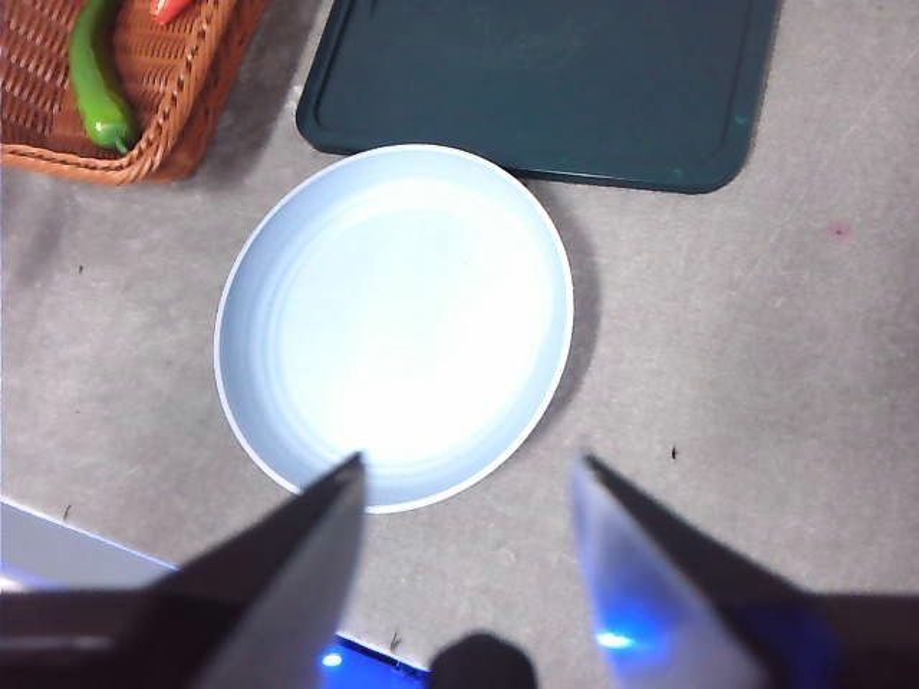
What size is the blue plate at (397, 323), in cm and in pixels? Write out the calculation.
Real size ≈ 16.9 cm
Edges: (362, 449), (442, 148)
Size in the image = sqrt((442 - 362)^2 + (449 - 148)^2) = 311 px
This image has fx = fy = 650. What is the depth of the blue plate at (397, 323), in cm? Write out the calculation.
Distance from the camera = focal length * real size / size in the image = 650 * 16.9 / 311 = 35.3 cm
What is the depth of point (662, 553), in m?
0.089
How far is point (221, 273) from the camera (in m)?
0.402
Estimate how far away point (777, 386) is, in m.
0.300
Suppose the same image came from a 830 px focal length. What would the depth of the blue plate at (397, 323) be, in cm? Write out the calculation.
Distance from the camera = focal length * real size / size in the image = 830 * 16.9 / 311 = 45.1 cm
